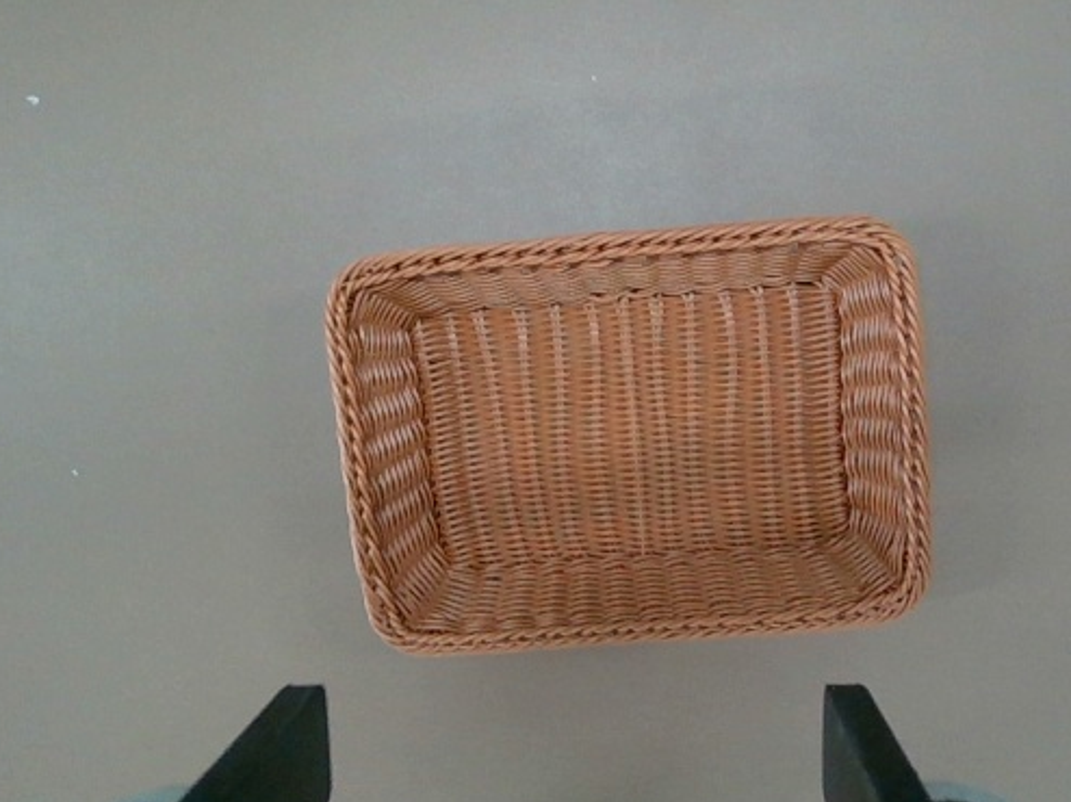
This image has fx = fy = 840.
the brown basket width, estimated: 24.0cm
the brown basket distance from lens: 54.9cm
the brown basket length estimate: 33.8cm
